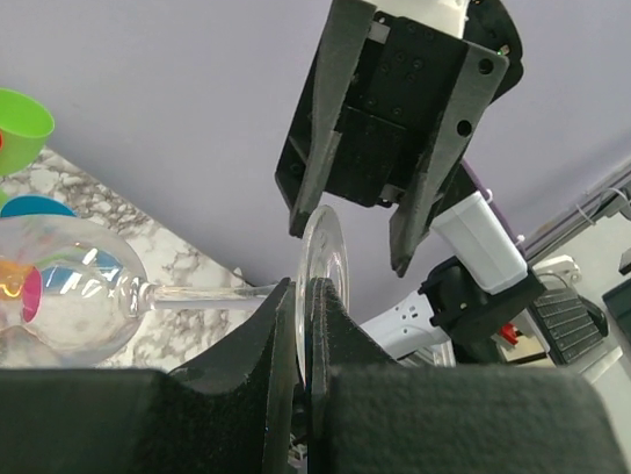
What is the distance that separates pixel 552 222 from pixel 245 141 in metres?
0.55

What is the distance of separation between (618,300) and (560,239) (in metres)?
2.20

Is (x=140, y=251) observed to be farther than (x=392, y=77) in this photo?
Yes

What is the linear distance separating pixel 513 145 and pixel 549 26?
18.1 centimetres

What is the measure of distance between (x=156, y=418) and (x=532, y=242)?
872 mm

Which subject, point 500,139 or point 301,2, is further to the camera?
point 500,139

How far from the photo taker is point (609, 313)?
2.54m

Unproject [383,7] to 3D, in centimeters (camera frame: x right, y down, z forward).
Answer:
(3.6, -12.0, 23.5)

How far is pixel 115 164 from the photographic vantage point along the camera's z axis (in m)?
0.84

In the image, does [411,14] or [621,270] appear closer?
[411,14]

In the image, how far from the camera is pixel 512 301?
1.662 feet

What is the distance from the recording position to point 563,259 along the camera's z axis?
142.5cm

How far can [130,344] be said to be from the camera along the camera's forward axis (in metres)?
0.65

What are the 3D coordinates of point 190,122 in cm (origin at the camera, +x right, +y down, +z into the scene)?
(-21.2, -19.4, 77.4)

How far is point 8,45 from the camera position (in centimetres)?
74.1

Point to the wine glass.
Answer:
(56,306)

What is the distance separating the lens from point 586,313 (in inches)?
36.93

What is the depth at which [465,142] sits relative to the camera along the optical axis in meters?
0.22
